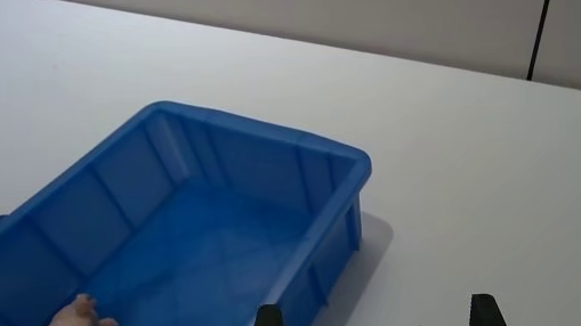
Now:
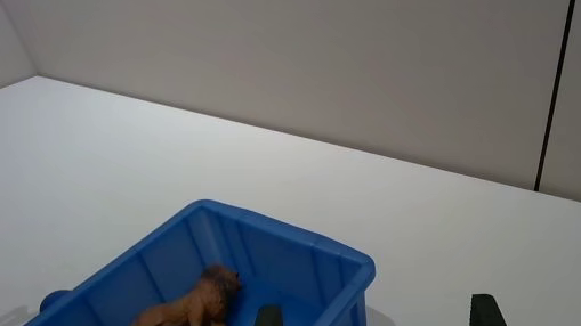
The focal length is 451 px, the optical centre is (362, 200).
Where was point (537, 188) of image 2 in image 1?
[530, 76]
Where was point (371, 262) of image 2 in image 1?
[366, 158]
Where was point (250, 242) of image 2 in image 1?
[221, 145]
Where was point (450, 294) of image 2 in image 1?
[446, 191]
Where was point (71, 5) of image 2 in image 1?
out of view
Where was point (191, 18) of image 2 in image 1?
out of view
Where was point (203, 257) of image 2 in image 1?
[167, 166]
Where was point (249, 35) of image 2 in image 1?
out of view
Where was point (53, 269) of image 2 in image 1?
out of view
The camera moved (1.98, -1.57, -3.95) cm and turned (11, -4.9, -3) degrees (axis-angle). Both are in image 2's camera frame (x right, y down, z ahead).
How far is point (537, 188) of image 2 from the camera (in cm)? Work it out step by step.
Match in image 1: (530, 76)
Lens distortion: small
With the camera's turn undone = (530, 76) rotated by (-11, 4.9, 3) degrees = (573, 173)
Disparity in x = 573 - 537 = 36 px
Pixels from centre = 573 - 362 = 211 px
Depth = (focal length * move right - pixels from centre * move ahead) / disparity = (451 * 1.98 - 211 * (-3.95)) / 36 = (892.98 - (-833.45)) / 36 = 1726.43 / 36 = 48.0 cm
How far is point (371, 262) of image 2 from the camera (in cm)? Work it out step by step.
Match in image 1: (366, 158)
Lens distortion: small
With the camera's turn undone = (366, 158) rotated by (-11, 4.9, 3) degrees = (405, 246)
Disparity in x = 405 - 371 = 34 px
Pixels from centre = 405 - 362 = 43 px
Depth = (focal length * move right - pixels from centre * move ahead) / disparity = (451 * 1.98 - 43 * (-3.95)) / 34 = (892.98 - (-169.85)) / 34 = 1062.83 / 34 = 31.3 cm
